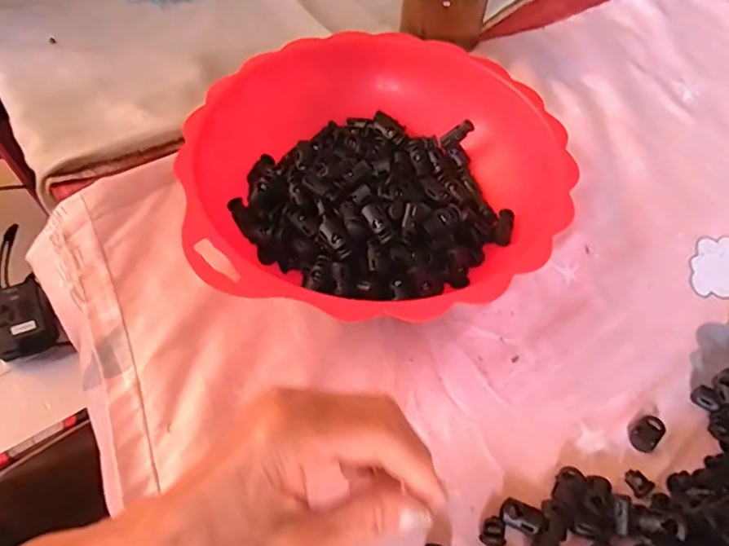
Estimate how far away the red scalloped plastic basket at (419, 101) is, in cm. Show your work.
Endpoints: (173, 171), (578, 171)
Actual span ≈ 28.0 cm
Span in pixels = 578 − 173 = 405 px
Focal length ≈ 530 px
Distance = focal length × actual span ÷ span in pixels = 530 × 28.0 ÷ 405 = 36.6 cm
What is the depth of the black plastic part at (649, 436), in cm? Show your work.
Endpoints: (656, 416), (634, 448)
Actual span ≈ 2.3 cm
Span in pixels = √((656 − 634)² + (448 − 416)²) = 39 px
Distance = focal length × actual span ÷ span in pixels = 530 × 2.3 ÷ 39 = 31.3 cm
